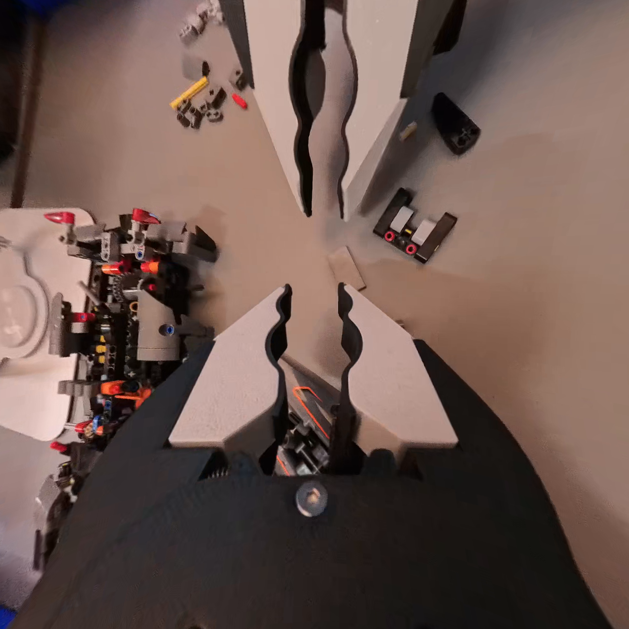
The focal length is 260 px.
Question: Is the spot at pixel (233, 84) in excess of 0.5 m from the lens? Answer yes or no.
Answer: no

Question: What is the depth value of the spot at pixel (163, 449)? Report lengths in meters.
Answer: about 0.061 m

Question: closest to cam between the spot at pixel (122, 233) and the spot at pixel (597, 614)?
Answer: the spot at pixel (597, 614)

